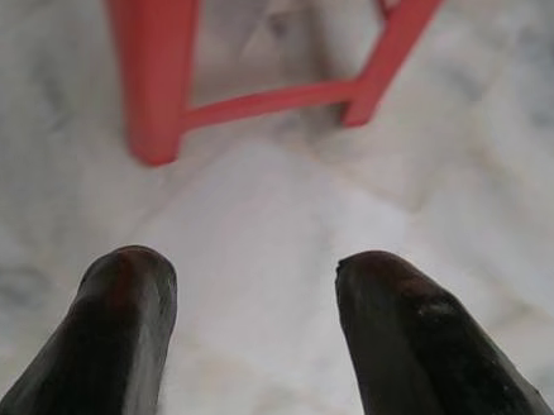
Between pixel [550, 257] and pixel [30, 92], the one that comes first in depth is pixel [30, 92].
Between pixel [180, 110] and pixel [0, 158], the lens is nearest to pixel [180, 110].
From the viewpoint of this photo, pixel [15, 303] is 63.3 cm away.
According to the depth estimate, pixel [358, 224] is 73.3 cm from the camera.
